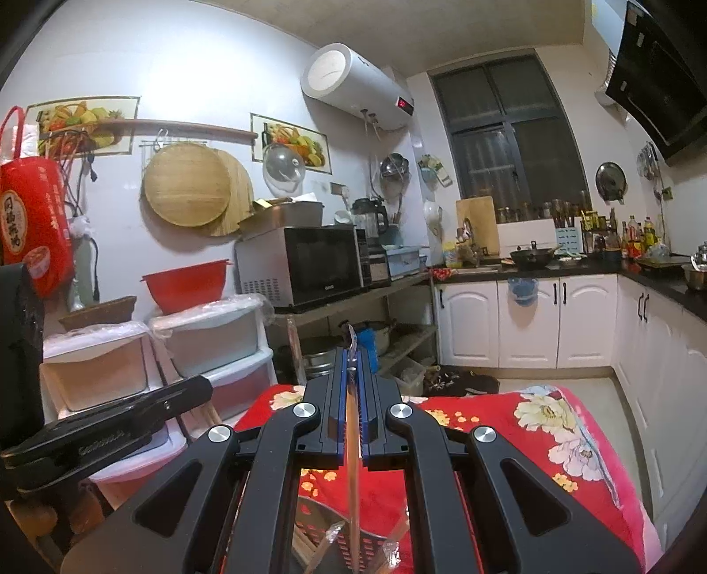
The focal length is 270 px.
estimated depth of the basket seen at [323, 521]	0.183 m
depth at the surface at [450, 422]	0.462 m
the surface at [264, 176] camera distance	1.175 m
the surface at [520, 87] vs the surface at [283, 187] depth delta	0.284 m
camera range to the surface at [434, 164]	1.963 m
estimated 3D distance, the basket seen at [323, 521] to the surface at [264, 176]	1.309 m
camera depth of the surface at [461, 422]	0.453 m
